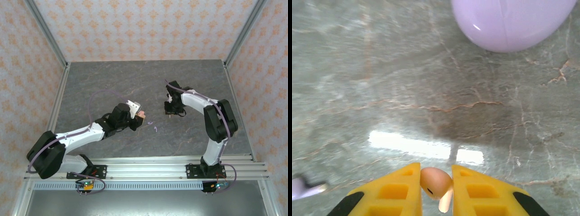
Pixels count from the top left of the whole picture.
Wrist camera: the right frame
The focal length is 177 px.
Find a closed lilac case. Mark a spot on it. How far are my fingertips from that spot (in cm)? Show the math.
Where the fingertips would meet: pixel (438, 172), depth ≈ 9.3 cm
Closed lilac case: pixel (512, 21), depth ≈ 6.9 cm
Ahead = object depth - fingertip depth = 6.9 - 9.3 = -2.4 cm
Right of the fingertips ≈ 2.9 cm
Down from the fingertips ≈ -6.9 cm
Straight-line distance = √(ahead² + right² + down²) = √((-2.4)² + 2.9² + (-6.9)²) = 7.9 cm
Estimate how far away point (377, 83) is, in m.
0.11
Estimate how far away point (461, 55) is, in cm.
9.5
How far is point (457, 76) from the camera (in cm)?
9.9
